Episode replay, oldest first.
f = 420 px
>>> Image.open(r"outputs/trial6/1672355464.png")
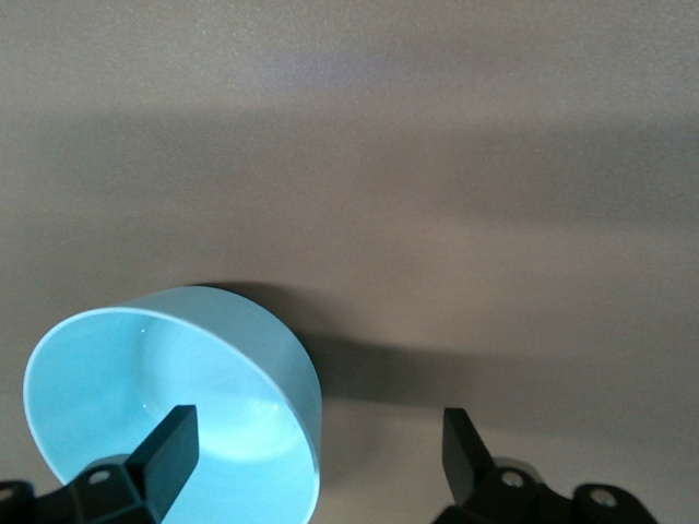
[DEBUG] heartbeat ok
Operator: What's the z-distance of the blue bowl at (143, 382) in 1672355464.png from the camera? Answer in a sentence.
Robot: Seen from the camera, the blue bowl at (143, 382) in 1672355464.png lies at a depth of 20.4cm.
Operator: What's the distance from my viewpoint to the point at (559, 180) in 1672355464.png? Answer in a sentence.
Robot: Relative to the camera, the point at (559, 180) in 1672355464.png sits at a depth of 13.7cm.
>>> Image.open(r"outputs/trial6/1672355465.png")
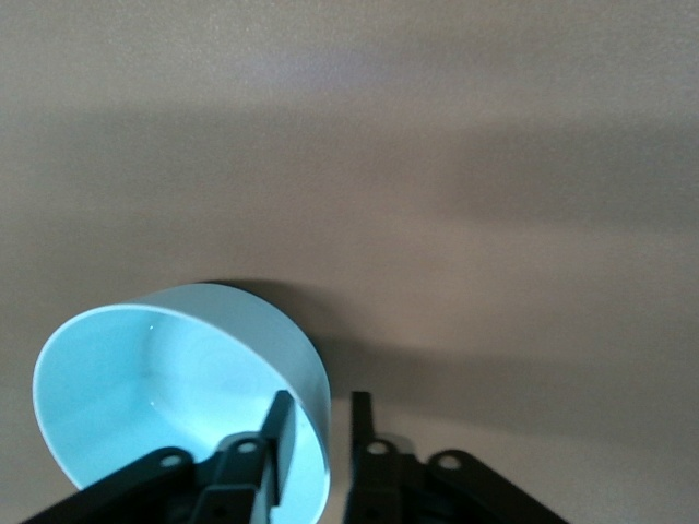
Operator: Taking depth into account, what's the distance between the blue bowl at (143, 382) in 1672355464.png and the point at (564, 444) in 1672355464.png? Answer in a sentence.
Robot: The actual distance between the blue bowl at (143, 382) in 1672355464.png and the point at (564, 444) in 1672355464.png is close to 19.2cm.
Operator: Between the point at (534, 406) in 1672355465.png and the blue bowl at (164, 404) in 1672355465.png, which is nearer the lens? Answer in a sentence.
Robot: Comparing how far the blue bowl at (164, 404) in 1672355465.png and the point at (534, 406) in 1672355465.png are from the camera, the nearer is the point at (534, 406) in 1672355465.png.
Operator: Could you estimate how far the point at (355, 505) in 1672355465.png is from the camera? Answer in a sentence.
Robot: Measured from the camera, the point at (355, 505) in 1672355465.png is 8.8cm away.
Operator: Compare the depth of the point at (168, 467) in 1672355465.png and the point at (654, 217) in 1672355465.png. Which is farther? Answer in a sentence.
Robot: Seen from the camera, of the point at (168, 467) in 1672355465.png and the point at (654, 217) in 1672355465.png the further one is the point at (654, 217) in 1672355465.png.
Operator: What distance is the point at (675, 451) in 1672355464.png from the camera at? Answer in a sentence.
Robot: The point at (675, 451) in 1672355464.png lies at roughly 16.3cm from the camera.
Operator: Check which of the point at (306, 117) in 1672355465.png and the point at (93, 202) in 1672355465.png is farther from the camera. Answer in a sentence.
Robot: Of the two, the point at (306, 117) in 1672355465.png and the point at (93, 202) in 1672355465.png, the farther is the point at (93, 202) in 1672355465.png.
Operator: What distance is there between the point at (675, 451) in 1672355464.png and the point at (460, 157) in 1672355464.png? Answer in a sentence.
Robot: The distance of the point at (675, 451) in 1672355464.png from the point at (460, 157) in 1672355464.png is about 14.2cm.
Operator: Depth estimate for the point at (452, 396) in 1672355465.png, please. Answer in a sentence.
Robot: The camera sees the point at (452, 396) in 1672355465.png at a depth of 17.4cm.
